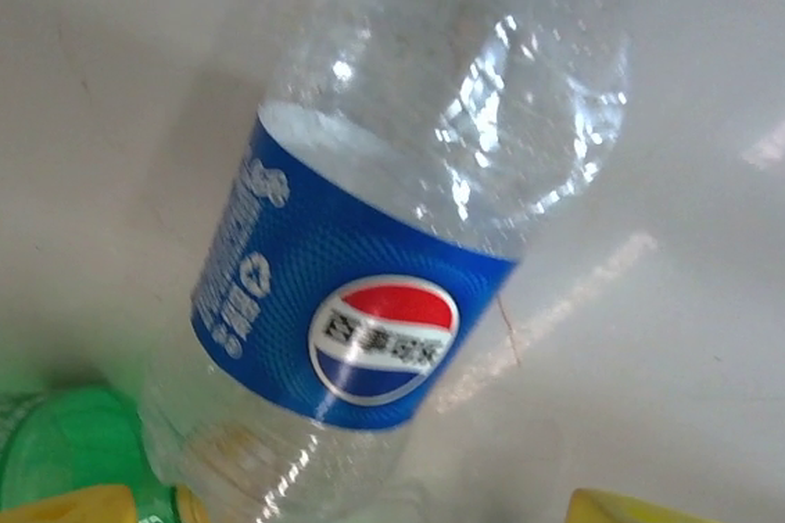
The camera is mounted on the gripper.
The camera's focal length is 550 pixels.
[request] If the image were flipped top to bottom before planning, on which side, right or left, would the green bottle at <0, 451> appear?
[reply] left
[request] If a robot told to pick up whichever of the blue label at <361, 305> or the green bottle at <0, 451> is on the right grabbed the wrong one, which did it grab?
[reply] the green bottle
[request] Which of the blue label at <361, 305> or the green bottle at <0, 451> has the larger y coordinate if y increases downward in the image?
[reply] the green bottle
